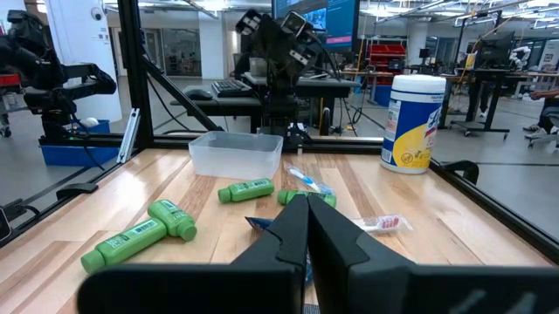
Q: Looking at this photo, what's the depth of the spot at pixel (502, 117)? Round it.
A: Roughly 483 cm.
Q: Let me know how far beyond the spot at pixel (203, 227) the spot at pixel (88, 27) sits along the viewing direction. Round it.
A: Roughly 347 cm.
Q: Depth of the spot at pixel (204, 155) from the viewer? Round it.
A: Roughly 57 cm.
Q: Give me the range from the camera to the spot at pixel (204, 171). Round it.
A: Roughly 59 cm.
Q: What's the depth to the spot at pixel (203, 148)? Round it.
A: Roughly 57 cm.
